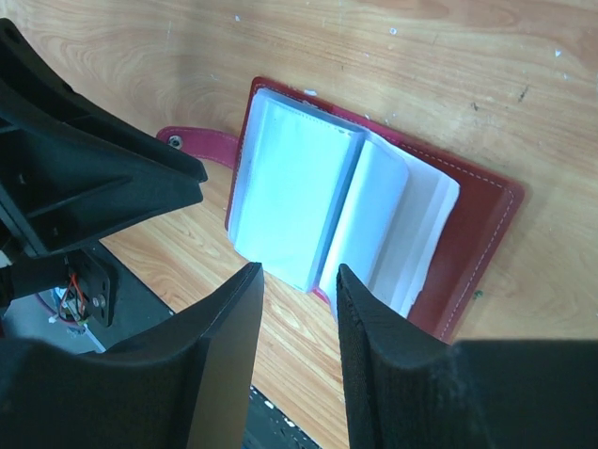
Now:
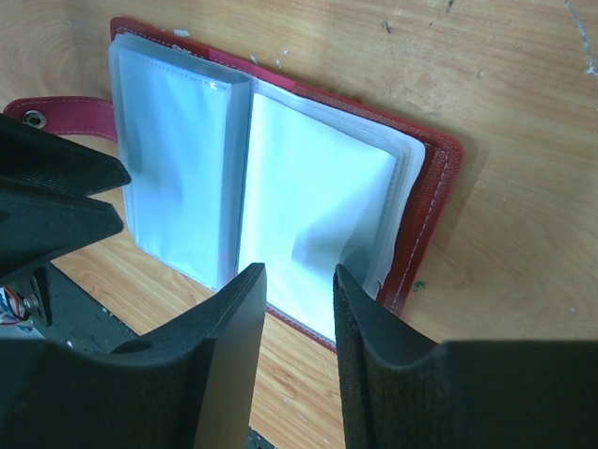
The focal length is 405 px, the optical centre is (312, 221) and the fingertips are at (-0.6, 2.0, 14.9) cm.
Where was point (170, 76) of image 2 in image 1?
[305, 122]
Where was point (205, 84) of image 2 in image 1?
[335, 129]
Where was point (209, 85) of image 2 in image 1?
[338, 130]
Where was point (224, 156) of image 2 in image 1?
[335, 185]
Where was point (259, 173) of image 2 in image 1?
[356, 200]
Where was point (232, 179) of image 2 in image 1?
[336, 203]
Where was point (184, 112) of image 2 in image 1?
[309, 149]
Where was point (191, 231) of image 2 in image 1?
[289, 240]
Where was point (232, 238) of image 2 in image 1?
[324, 250]
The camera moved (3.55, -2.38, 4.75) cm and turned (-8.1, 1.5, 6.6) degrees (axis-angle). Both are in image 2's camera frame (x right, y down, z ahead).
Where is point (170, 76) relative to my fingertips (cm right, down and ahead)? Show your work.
Match in image 1: (305, 122)
Lens distortion: small
Corrected for the turn = (305, 122) rotated by (8.1, -1.5, -6.6) degrees = (279, 61)
Parallax in x = 279 - 170 = 109 px
Pixels from centre = 279 - 312 = -33 px
Depth = (focal length · move right - pixels from centre · move ahead) / parallax = (405 · 3.55 - (-33) · 4.75) / 109 = (1437.75 - (-156.75)) / 109 = 1594.5 / 109 = 14.6 cm
Right of the camera = (x - centre x) · depth / focal length = (170 - 312) · 14.6 / 405 = -5.1 cm
Down from the camera = (y - centre y) · depth / focal length = (76 - 221) · 14.6 / 405 = -5.2 cm
Offset = (right, down, depth) - fingertips = (-5.1, -5.2, 14.6) - (-0.6, 2.0, 14.9) = (-4.5, -7.2, -0.3) cm
If I closed now, would that point be between the fingertips? no
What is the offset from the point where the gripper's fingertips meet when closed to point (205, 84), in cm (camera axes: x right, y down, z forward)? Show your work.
Match in image 1: (335, 129)
Lens distortion: small
Corrected for the turn = (335, 129) rotated by (8.1, -1.5, -6.6) degrees = (311, 65)
Parallax in x = 311 - 205 = 106 px
Pixels from centre = 311 - 312 = -1 px
Depth = (focal length · move right - pixels from centre · move ahead) / parallax = (405 · 3.55 - (-1) · 4.75) / 106 = (1437.75 - (-4.75)) / 106 = 1442.5 / 106 = 13.6 cm
Right of the camera = (x - centre x) · depth / focal length = (205 - 312) · 13.6 / 405 = -3.6 cm
Down from the camera = (y - centre y) · depth / focal length = (84 - 221) · 13.6 / 405 = -4.6 cm
Offset = (right, down, depth) - fingertips = (-3.6, -4.6, 13.6) - (-0.6, 2.0, 14.9) = (-3.0, -6.6, -1.3) cm
If I closed now, would that point be between the fingertips? no
